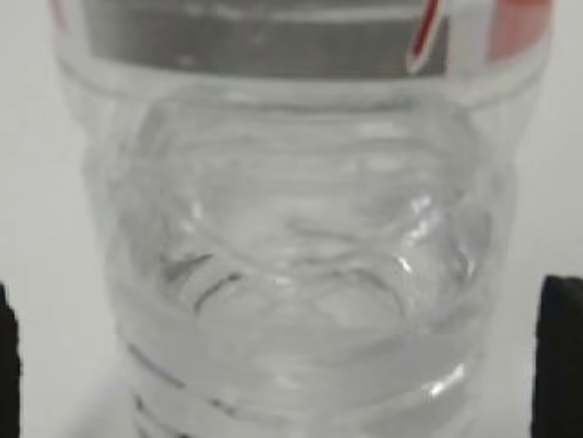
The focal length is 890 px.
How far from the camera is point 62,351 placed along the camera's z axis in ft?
0.600

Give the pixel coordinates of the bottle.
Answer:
[295,209]

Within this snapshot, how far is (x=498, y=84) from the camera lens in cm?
25.5

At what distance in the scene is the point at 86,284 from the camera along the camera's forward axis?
199mm

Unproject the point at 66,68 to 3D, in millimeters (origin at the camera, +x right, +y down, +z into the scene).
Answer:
(-70, -47, 274)

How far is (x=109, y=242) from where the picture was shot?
207 mm

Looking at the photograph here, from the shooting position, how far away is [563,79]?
10.38 inches

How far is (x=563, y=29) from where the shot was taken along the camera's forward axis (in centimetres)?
28.7

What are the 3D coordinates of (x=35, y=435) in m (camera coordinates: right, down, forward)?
(-0.047, 0.040, 0.167)

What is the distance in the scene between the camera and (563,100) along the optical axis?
0.253 meters

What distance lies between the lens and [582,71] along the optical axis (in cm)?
26.7
